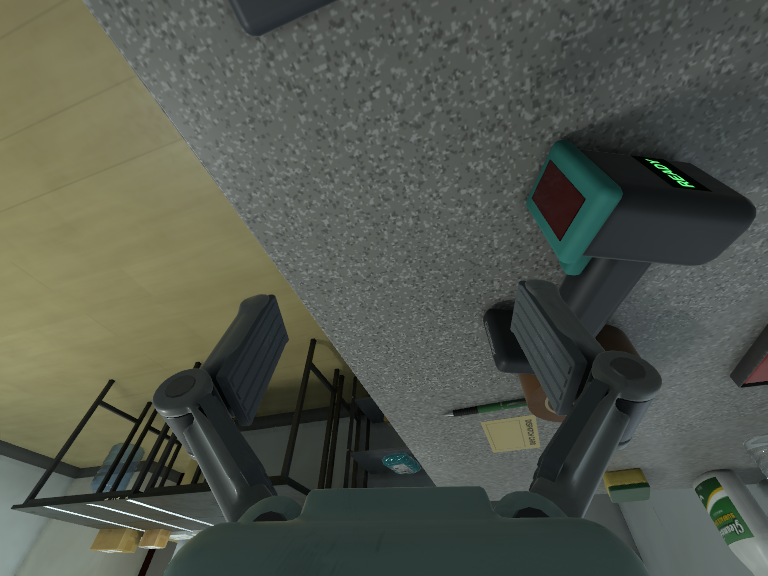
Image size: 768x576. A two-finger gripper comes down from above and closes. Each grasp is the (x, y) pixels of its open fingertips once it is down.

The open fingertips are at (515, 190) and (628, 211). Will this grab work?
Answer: No

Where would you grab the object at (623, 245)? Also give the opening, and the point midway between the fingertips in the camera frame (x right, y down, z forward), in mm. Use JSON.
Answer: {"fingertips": [[596, 258], [685, 130]], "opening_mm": 82, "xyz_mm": [146, -49, 189]}

